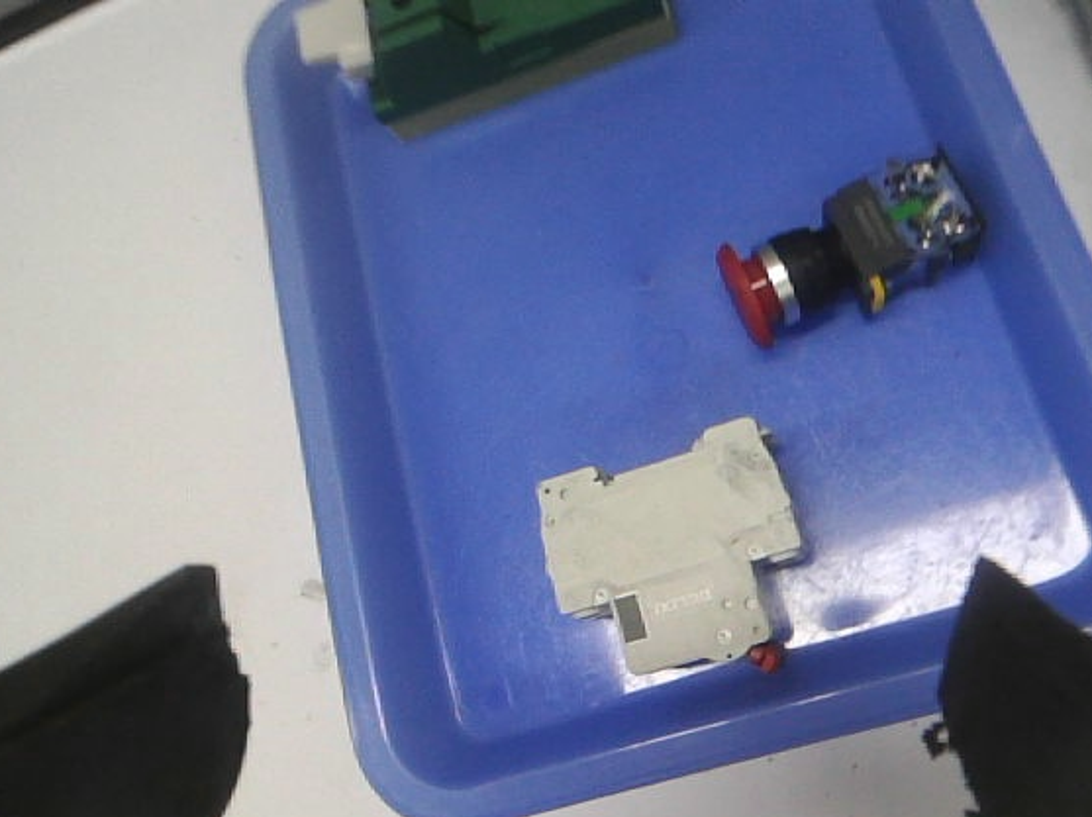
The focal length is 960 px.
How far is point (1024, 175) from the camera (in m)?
0.288
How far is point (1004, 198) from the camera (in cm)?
29.1
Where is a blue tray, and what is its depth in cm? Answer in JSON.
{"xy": [469, 353], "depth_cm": 35.9}
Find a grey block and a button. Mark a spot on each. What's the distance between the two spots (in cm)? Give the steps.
Grey block: pixel (673, 551), depth ≈ 28.5 cm
Button: pixel (849, 253), depth ≈ 29.7 cm
Gap across the image ≈ 10.6 cm
Depth gap = 29.7 - 28.5 = 1.2 cm
Total distance = √(gap across the image² + depth gap²) = √(10.6² + 1.2²) = 10.7 cm
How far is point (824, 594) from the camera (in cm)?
30.6
